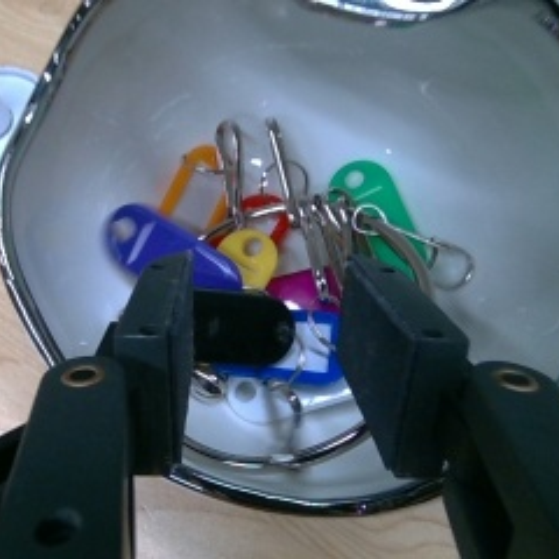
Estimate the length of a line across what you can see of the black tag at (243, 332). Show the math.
Real size ≈ 2.1 cm
Edge pixels: (242, 364), (245, 292)
Size in the image = √((245 − 242)² + (364 − 292)²) = 72 px
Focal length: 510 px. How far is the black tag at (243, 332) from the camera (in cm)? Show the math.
Distance from the camera = focal length × real size / size in the image = 510 × 2.1 / 72 = 14.9 cm
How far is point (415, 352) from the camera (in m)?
0.07
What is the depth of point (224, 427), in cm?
14.4
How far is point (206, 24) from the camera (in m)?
0.13
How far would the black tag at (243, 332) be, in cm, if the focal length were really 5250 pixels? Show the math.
Distance from the camera = focal length × real size / size in the image = 5250 × 2.1 / 72 = 153.1 cm
